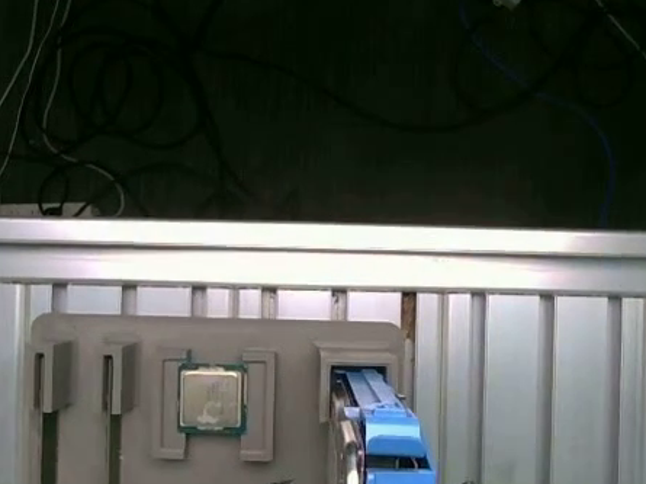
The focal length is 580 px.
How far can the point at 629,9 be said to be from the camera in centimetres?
120.0

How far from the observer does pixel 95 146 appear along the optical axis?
1.17 m

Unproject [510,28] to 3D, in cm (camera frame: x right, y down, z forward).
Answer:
(38.1, -43.2, 119.3)

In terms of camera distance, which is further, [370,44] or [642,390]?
[370,44]

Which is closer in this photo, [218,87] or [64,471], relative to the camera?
[64,471]

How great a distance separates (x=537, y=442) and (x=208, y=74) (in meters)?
1.03

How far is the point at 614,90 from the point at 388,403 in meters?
1.21

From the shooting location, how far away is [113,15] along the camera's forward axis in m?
1.19

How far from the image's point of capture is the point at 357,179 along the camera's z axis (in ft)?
3.83

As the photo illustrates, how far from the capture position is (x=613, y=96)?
3.910 feet

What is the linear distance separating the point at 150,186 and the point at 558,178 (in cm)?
82.8

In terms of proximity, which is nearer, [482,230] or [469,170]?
[482,230]

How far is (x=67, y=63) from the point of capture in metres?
1.18

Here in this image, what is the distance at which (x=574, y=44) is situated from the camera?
1.19m

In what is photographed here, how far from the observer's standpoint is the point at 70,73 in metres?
1.18

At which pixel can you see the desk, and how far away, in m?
[610, 420], 0.324 m

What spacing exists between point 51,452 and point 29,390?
0.136 ft

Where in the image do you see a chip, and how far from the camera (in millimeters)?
(211,398), 301 millimeters

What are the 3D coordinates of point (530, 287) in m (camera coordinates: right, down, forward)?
(0.119, 0.026, 0.329)
